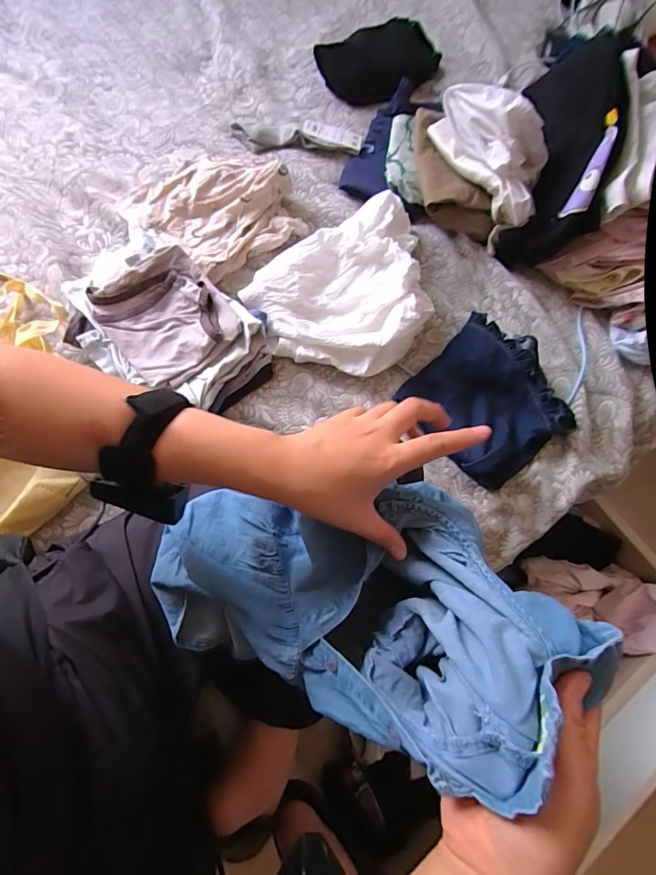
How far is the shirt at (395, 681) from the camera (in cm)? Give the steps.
Edges: (164, 527), (555, 749)
Actual size ~ 35.8 cm
Apparent size = sqrt((555 - 164)**2 + (749 - 527)**2) = 450 px
Focal length ~ 420 px
Distance = focal length * actual size / apparent size = 420 * 35.8 / 450 = 33.4 cm
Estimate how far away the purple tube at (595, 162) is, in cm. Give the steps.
Edges: (616, 108), (562, 219)
Actual size ~ 16.9 cm
Apparent size = sqrt((616 - 562)**2 + (219 - 108)**2) = 123 px
Distance = focal length * actual size / apparent size = 420 * 16.9 / 123 = 57.7 cm
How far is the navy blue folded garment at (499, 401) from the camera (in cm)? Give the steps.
Edges: (467, 321), (572, 432)
Actual size ~ 21.6 cm
Apparent size = sqrt((572 - 467)**2 + (432 - 321)**2) = 153 px
Distance = focal length * actual size / apparent size = 420 * 21.6 / 153 = 59.3 cm
